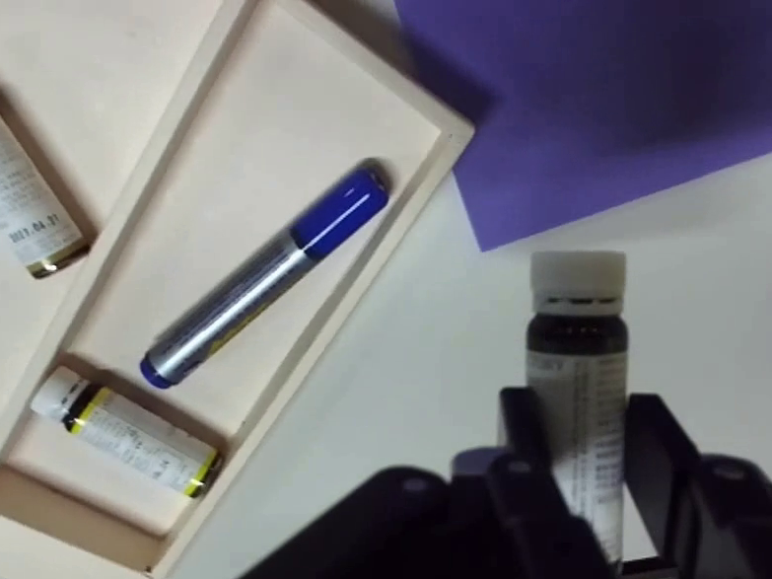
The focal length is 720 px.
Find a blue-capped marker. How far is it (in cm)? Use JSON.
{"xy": [263, 276], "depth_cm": 28.5}
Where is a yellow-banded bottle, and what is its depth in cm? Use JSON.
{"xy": [141, 441], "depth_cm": 30.9}
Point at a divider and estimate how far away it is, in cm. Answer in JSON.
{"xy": [112, 248], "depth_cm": 27.6}
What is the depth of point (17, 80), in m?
0.263
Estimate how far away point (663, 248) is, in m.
0.311
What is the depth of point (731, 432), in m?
0.357
